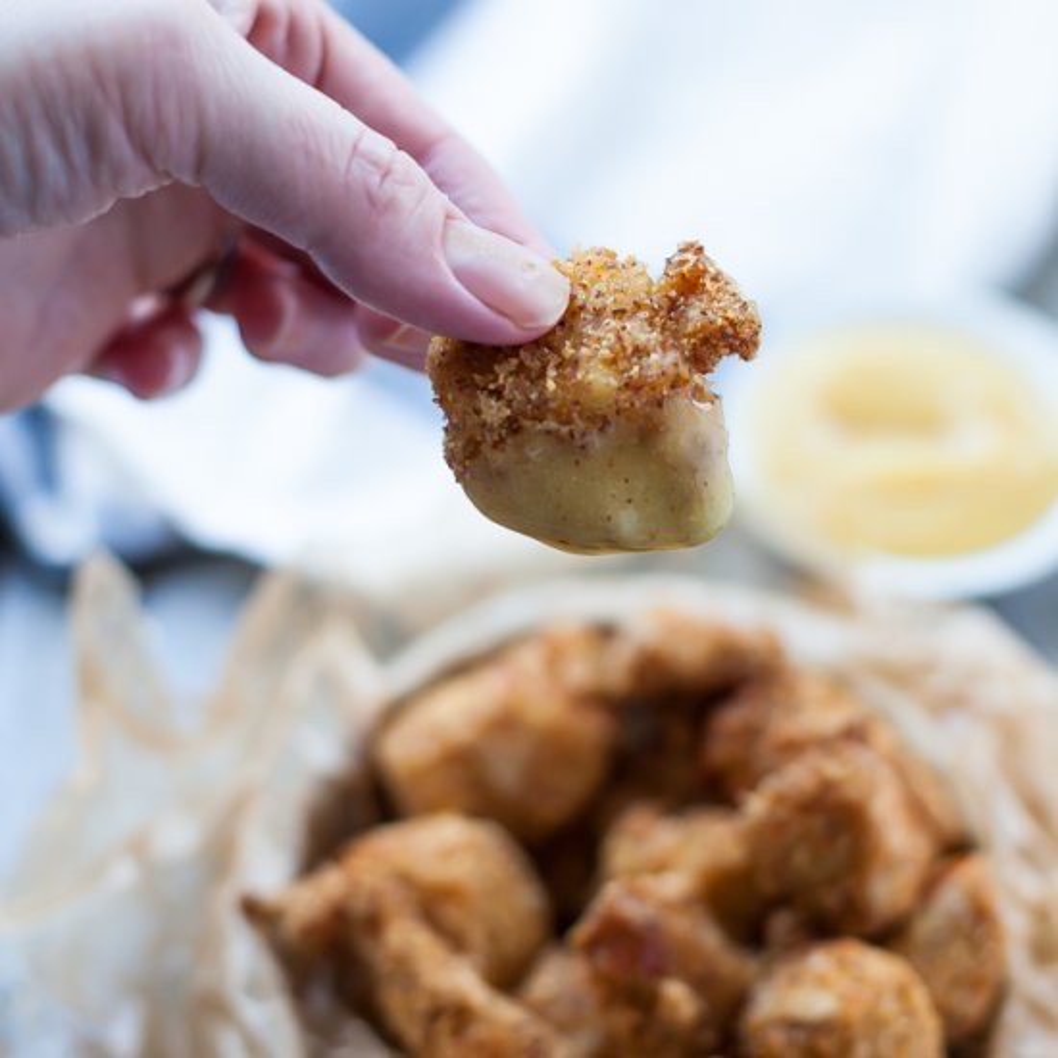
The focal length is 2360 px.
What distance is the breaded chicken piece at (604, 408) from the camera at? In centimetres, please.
Roughly 27.8 cm.
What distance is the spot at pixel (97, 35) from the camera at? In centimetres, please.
Roughly 26.8 cm.
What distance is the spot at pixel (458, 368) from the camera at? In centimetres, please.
Roughly 28.8 cm.
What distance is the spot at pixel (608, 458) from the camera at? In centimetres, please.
Roughly 27.9 cm.
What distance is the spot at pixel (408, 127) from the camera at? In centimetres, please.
Roughly 33.3 cm.
